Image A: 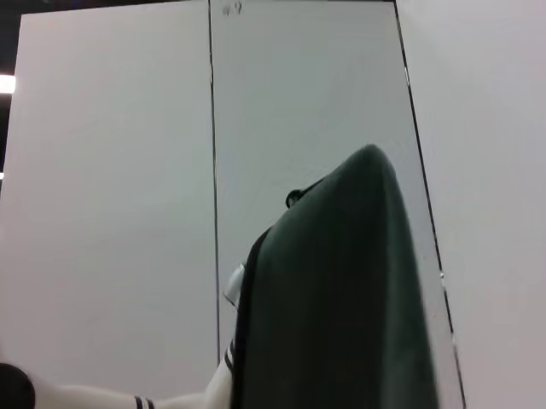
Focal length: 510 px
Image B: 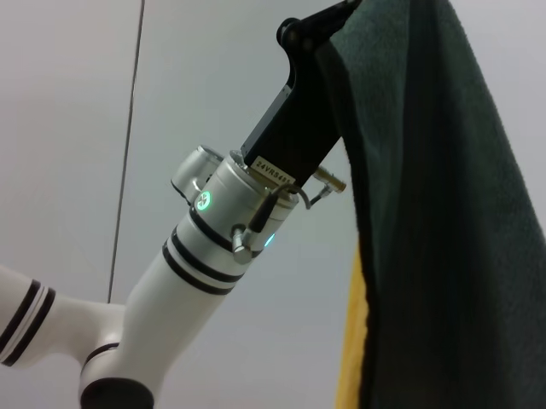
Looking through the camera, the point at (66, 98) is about eighty centimetres away.
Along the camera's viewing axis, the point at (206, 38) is eighty-four centimetres out.
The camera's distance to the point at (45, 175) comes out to seventy-seven centimetres.
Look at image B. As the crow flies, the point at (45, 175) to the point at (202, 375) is thirty-seven centimetres.
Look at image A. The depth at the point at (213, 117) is ninety-seven centimetres.
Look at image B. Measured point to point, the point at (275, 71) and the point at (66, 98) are thirty-three centimetres apart.
